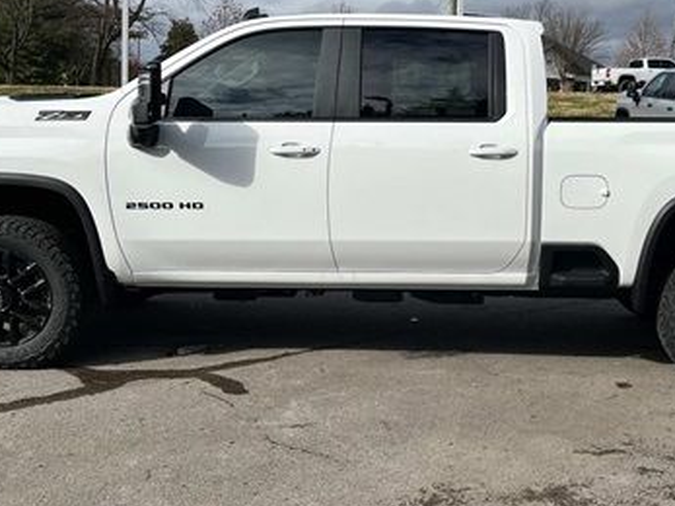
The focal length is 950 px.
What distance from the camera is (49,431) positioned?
4.59 metres

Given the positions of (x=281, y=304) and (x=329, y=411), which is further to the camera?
(x=281, y=304)

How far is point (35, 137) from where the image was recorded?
17.2 feet

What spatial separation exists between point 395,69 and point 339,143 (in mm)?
529

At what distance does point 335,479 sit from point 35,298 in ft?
7.56

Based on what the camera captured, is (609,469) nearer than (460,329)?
Yes

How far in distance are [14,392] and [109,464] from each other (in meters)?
1.16

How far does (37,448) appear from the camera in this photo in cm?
438

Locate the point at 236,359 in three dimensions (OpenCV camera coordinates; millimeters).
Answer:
(-586, 623, 5685)

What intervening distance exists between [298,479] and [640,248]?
7.38 ft

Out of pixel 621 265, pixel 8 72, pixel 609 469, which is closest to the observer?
pixel 609 469

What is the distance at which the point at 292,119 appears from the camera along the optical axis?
5.14 meters

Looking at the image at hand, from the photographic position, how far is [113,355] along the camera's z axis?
5.80 meters

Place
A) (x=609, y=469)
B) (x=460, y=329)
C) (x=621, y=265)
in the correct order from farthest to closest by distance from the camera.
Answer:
(x=460, y=329) > (x=621, y=265) > (x=609, y=469)

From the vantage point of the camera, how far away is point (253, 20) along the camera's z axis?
528 cm

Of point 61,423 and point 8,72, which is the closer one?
point 61,423

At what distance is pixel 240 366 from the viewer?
5536 mm

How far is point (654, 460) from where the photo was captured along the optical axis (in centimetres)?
419

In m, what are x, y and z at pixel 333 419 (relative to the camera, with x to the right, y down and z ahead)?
(-0.01, 0.81, 4.69)

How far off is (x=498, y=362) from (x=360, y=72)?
1894mm

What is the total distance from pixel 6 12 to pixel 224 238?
58.4m

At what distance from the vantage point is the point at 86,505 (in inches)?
151

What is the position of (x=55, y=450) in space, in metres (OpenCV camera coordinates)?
(-1.23, 0.87, 4.36)
